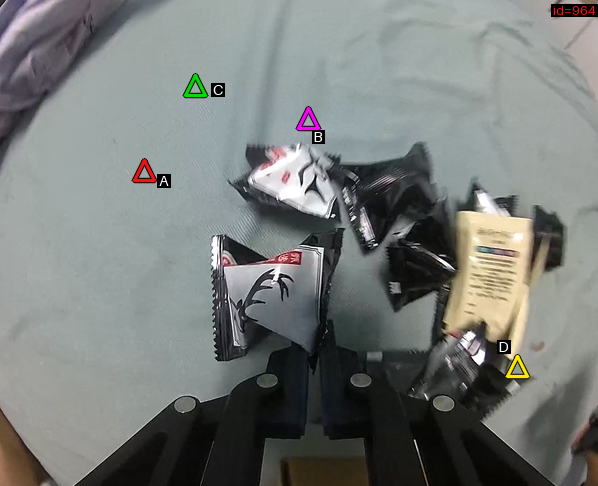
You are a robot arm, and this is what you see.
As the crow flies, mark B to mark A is 11.7 centimetres.
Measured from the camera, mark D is 15.2 centimetres away.
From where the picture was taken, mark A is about 15.6 centimetres away.
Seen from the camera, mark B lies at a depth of 16.9 centimetres.
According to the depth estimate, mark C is 16.9 centimetres from the camera.
